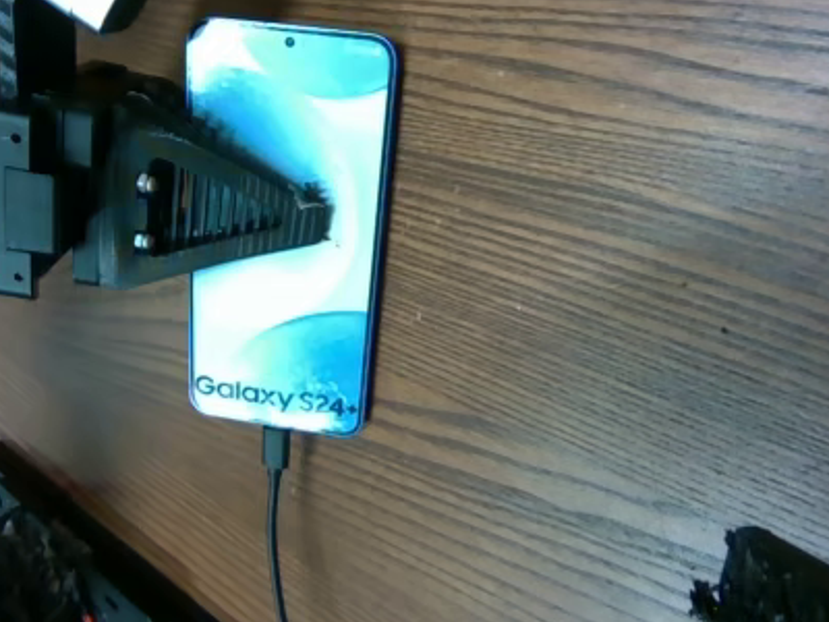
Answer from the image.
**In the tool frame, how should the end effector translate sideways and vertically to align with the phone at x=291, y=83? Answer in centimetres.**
left: 4.0 centimetres / up: 4.5 centimetres

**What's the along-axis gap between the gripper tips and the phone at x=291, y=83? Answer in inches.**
7.4 inches

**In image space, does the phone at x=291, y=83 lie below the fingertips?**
no

